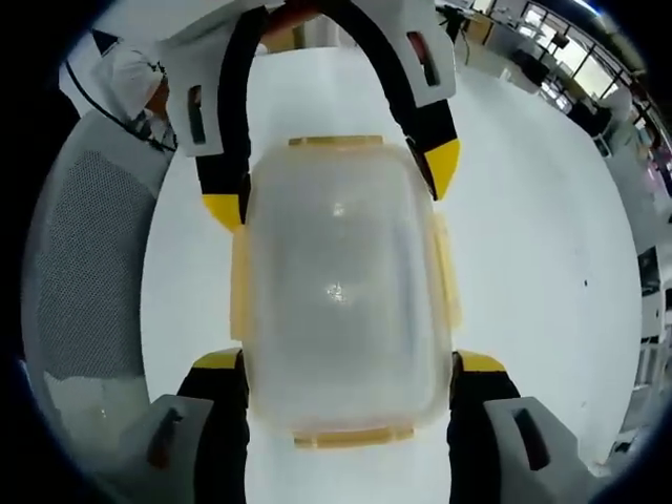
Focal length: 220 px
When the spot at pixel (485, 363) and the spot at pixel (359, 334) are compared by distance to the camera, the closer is the spot at pixel (485, 363).
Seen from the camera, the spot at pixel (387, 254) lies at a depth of 15.6 cm.
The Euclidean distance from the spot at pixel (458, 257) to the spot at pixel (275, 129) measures 24.2 cm.
